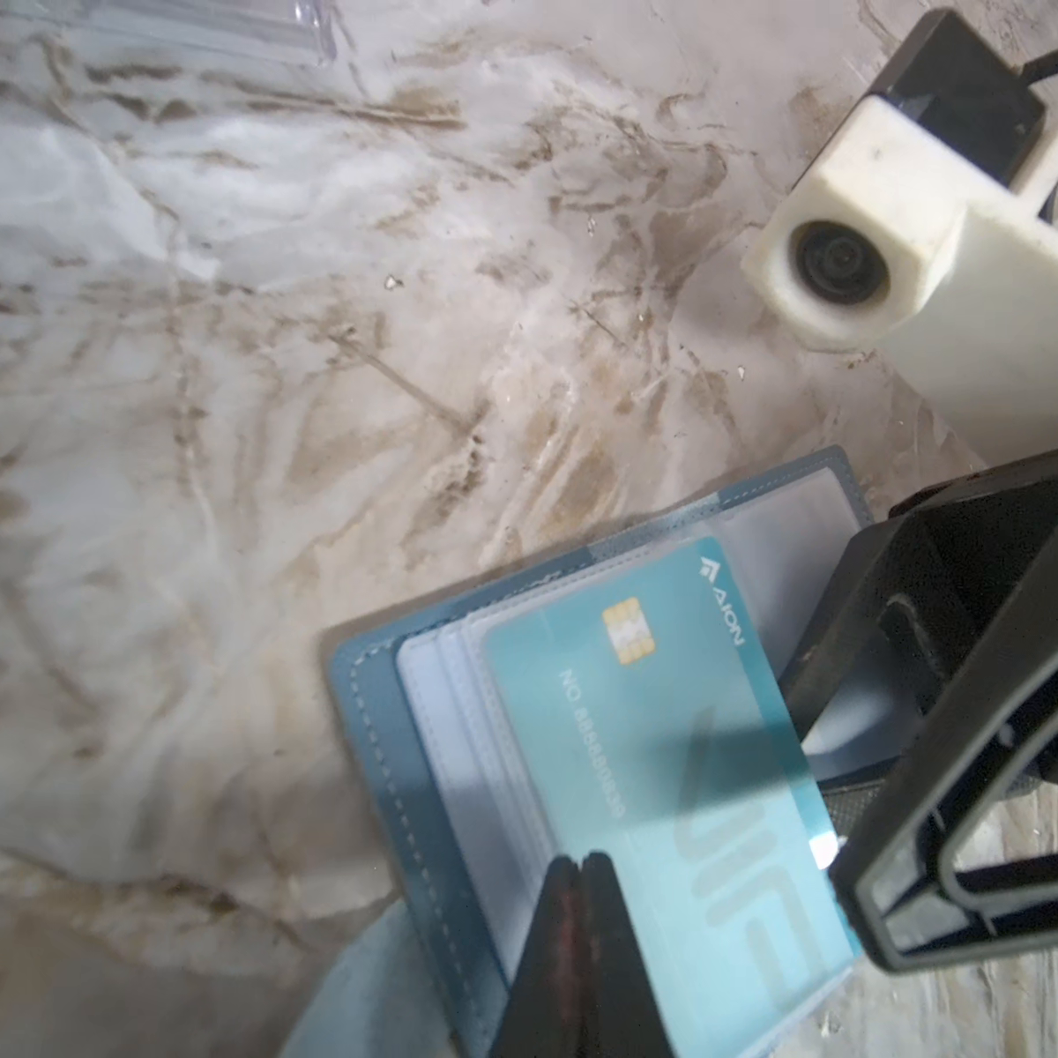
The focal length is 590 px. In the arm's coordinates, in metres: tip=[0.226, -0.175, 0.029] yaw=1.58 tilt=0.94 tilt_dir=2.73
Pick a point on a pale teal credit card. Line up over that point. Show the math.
Pale teal credit card: pixel (659, 762)
Where the gripper would land: (527, 872)
Error right in the image ≈ 0.018 m
Error up in the image ≈ 0.018 m
Image right, in the arm's axes = (cos(yaw), sin(yaw)) = (cos(1.58), sin(1.58)) = (-0.009, 1.000)
Image up, in the arm's axes = (-sin(yaw), cos(yaw)) = (-1.000, -0.009)
Move = error right × image right + error up × image up = 0.018 × (-0.009, 1.000) + 0.018 × (-1.000, -0.009) = (-0.018, 0.018) m
New position = tip + move = (0.226, -0.175) + (-0.018, 0.018) = (0.208, -0.157) m
Distance to move = √((-0.018)² + 0.018²) = 0.025 m
Lined up already (within 0.02 m)? 0.025 ≥ 0.02, so no
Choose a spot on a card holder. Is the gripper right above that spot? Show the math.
Card holder: pixel (375, 733)
Where the gripper would land: (527, 872)
Error right in the image ≈ -0.031 m
Error up in the image ≈ 0.022 m
Image right, in the arm's axes = (cos(yaw), sin(yaw)) = (cos(1.58), sin(1.58)) = (-0.009, 1.000)
Image up, in the arm's axes = (-sin(yaw), cos(yaw)) = (-1.000, -0.009)
Move = error right × image right + error up × image up = -0.031 × (-0.009, 1.000) + 0.022 × (-1.000, -0.009) = (-0.022, -0.031) m
New position = tip + move = (0.226, -0.175) + (-0.022, -0.031) = (0.204, -0.206) m
Distance to move = √((-0.022)² + (-0.031)²) = 0.038 m
Lined up (within 0.02 m)? 0.038 ≥ 0.02, so no
